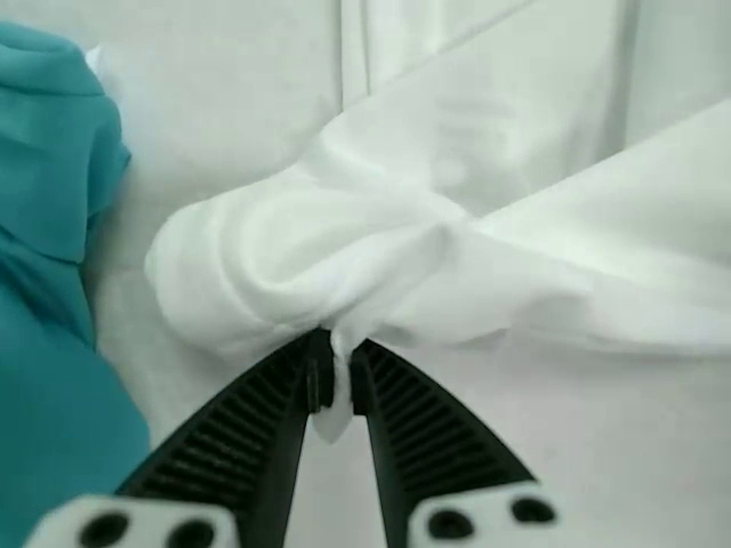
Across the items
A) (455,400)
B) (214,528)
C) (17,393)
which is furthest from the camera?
(17,393)

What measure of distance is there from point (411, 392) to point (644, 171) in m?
0.086

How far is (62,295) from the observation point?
146 mm

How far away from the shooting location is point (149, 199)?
0.515ft

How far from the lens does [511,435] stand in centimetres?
16.2

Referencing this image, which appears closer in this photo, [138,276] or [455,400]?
[455,400]

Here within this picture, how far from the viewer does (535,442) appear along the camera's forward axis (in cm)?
16.2

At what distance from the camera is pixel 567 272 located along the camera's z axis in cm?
13.8

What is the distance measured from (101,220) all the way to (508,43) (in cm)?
12.9

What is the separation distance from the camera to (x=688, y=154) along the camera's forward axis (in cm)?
13.3

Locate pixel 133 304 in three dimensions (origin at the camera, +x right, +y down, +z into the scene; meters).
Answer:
(-0.074, 0.010, 0.166)

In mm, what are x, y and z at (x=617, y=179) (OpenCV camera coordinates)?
(66, -25, 136)

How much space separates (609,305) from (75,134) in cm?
14.0

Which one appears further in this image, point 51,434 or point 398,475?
point 51,434

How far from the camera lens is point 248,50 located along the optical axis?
5.63 inches

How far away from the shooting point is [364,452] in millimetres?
169

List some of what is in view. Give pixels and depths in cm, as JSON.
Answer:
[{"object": "white shirt", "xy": [377, 251], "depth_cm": 13.8}]

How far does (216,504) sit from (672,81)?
0.470 feet
